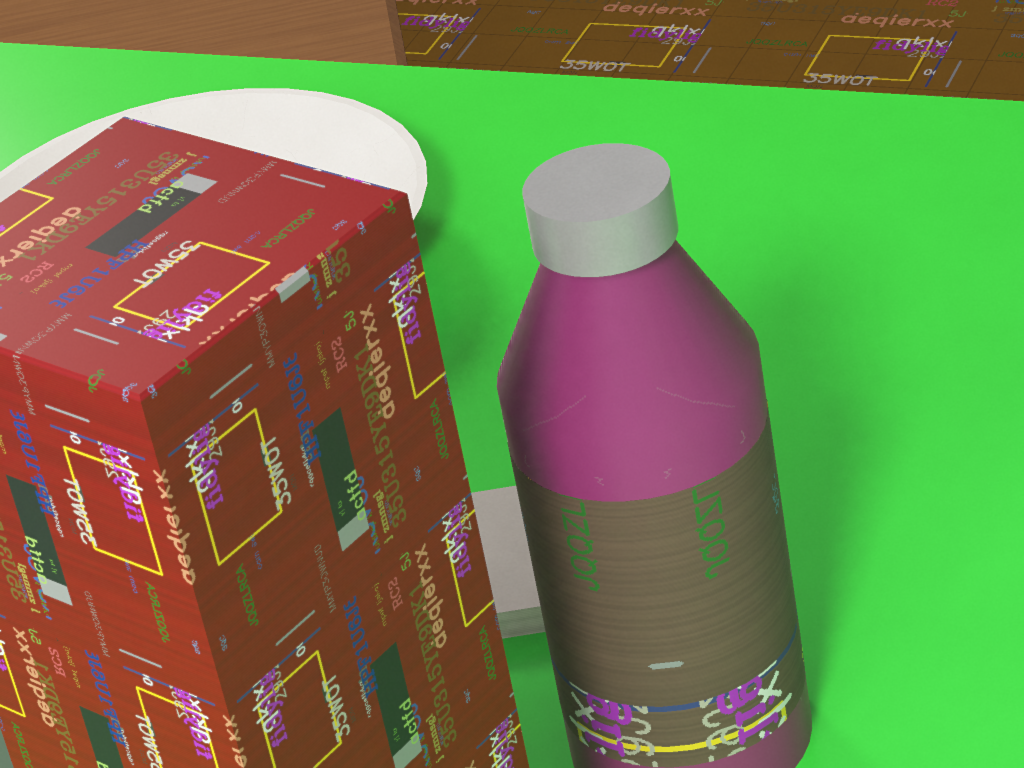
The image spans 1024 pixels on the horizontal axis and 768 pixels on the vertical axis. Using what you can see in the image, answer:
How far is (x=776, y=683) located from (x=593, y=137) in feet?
0.98

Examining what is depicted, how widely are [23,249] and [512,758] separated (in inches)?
5.72

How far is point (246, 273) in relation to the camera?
518 mm

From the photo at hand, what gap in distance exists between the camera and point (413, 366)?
54.7 centimetres

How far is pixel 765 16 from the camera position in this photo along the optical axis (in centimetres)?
283.6

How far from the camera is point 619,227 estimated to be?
1.980 ft

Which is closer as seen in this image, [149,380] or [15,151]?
[149,380]

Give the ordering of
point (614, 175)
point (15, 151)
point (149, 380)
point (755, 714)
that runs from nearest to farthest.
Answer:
point (149, 380), point (614, 175), point (755, 714), point (15, 151)

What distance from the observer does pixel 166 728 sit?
0.55 m

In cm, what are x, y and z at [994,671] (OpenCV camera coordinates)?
(11.0, 6.6, 69.7)

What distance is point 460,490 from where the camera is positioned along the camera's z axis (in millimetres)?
567

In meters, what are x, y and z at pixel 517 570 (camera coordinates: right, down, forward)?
(0.001, 0.045, 0.744)

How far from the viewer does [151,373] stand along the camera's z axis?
49.7 cm

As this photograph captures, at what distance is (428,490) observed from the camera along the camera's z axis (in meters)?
0.56

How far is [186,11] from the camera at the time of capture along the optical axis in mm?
1996

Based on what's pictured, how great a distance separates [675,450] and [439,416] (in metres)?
0.08

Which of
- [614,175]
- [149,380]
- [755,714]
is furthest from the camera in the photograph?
[755,714]

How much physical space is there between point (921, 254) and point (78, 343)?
0.38m

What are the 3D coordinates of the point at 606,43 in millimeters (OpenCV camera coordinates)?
(88, -317, 2843)

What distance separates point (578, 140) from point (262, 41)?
1.04 meters

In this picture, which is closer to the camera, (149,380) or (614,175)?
(149,380)

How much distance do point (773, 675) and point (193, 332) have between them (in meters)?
0.20
